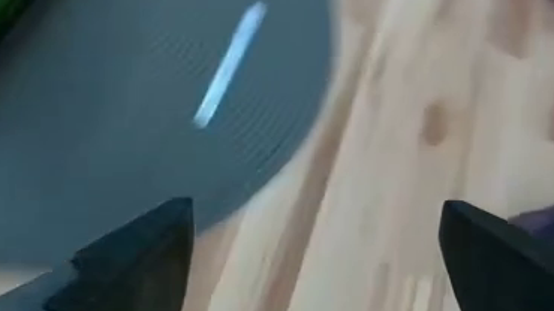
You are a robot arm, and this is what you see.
What's the distance to the point at (545, 284) from the camera position?
(a) 14.4 centimeters (b) 7.2 centimeters
b
How far is the point at (545, 284) located from the point at (379, 163)?
(a) 56.3 centimeters (b) 26.5 centimeters (c) 12.5 centimeters
b
i need the depth for the point at (379, 163)
(a) 33.5 centimeters (b) 17.6 centimeters
a
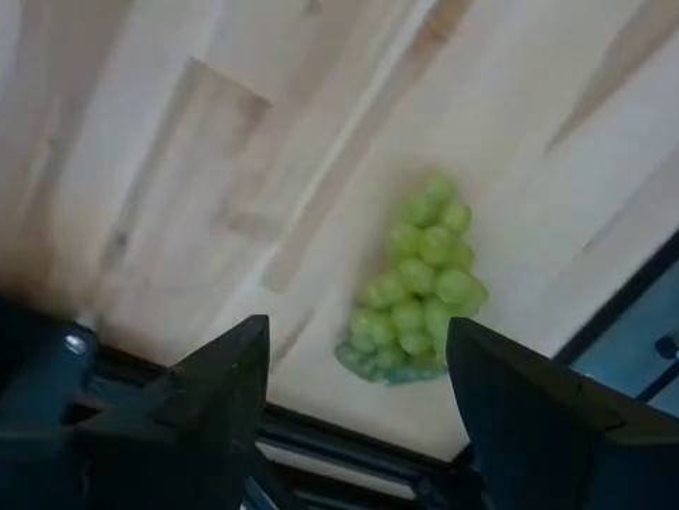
What's the distance to the point at (246, 216) from the camera position?
(a) 25.9 centimeters (b) 13.9 centimeters
a
How far is the point at (287, 217) located from the point at (246, 216)?
(a) 2.3 centimeters (b) 4.4 centimeters
a
i need the depth for the point at (38, 218)
(a) 23.9 centimeters (b) 12.7 centimeters
a
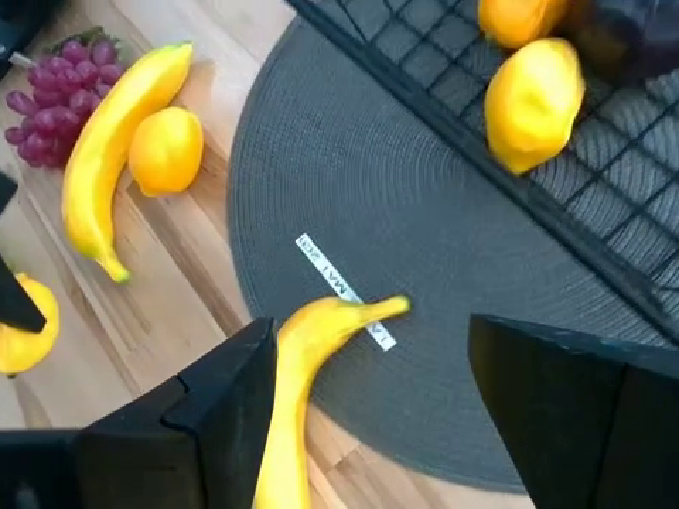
What's the distance to the point at (26, 354) from the camera position?
(a) 68.2 centimeters (b) 31.1 centimeters
b
How far is the point at (58, 399) located from the point at (378, 465)?
(a) 28.3 centimeters (b) 39.8 centimeters
a
i need the depth for the point at (590, 45)
(a) 3.1 centimeters (b) 6.0 centimeters (c) 23.3 centimeters (d) 11.9 centimeters
c
